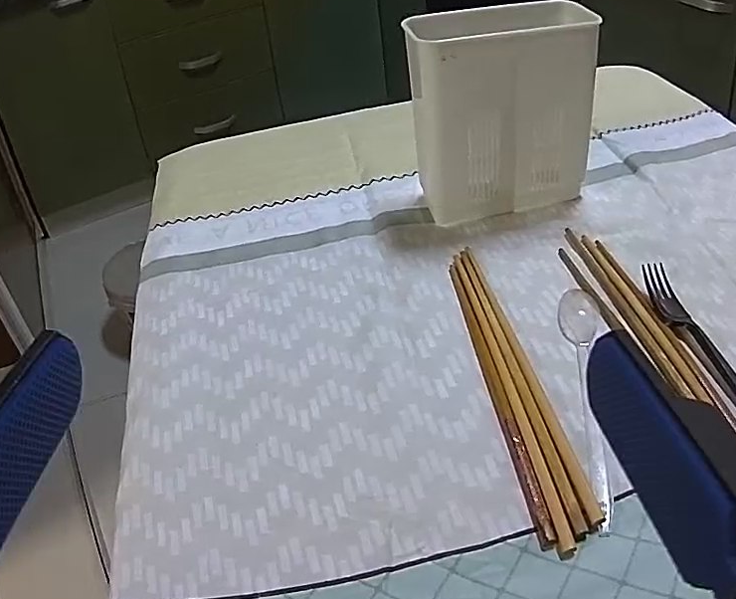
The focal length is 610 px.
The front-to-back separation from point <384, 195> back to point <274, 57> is 1273 mm.
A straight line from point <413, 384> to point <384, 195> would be 210 mm long.
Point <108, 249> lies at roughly 1724 mm from the camera.
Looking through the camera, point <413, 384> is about 370 mm away.
